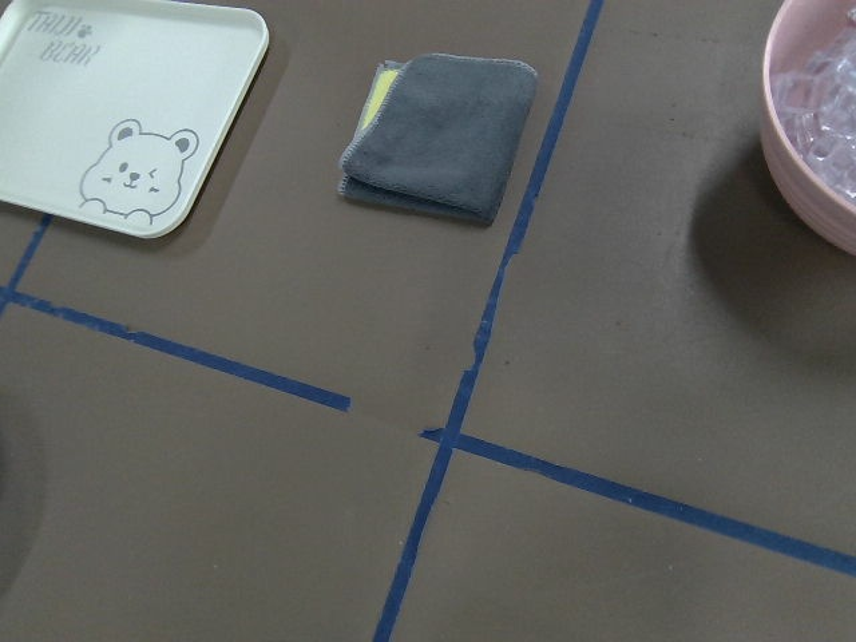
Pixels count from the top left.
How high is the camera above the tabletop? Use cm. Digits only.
38.8
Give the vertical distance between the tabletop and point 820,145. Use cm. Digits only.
5.3
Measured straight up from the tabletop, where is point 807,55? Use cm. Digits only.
5.8
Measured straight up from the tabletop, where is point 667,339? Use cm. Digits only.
0.0
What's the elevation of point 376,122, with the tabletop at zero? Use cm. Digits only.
1.6
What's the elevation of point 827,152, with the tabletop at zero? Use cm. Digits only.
5.3
